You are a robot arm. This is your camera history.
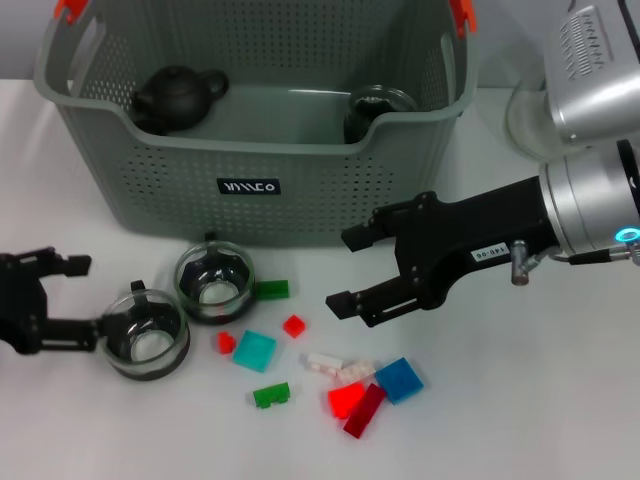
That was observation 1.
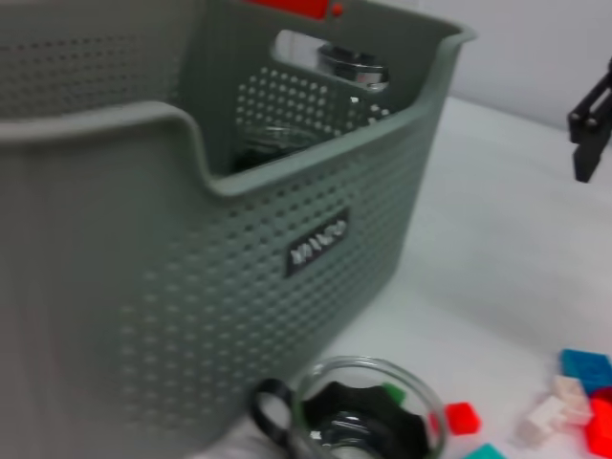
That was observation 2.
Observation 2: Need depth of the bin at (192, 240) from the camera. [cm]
22.6 centimeters
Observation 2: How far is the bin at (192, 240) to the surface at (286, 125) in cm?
30.4 centimeters
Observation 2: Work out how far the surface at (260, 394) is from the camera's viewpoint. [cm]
30.8 centimeters
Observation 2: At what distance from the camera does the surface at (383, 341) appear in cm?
39.6 centimeters
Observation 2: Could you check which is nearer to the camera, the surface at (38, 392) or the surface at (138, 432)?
the surface at (38, 392)
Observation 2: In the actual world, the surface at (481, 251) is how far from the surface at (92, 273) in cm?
39.8 centimeters
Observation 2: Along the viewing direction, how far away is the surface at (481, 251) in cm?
52.0 centimeters
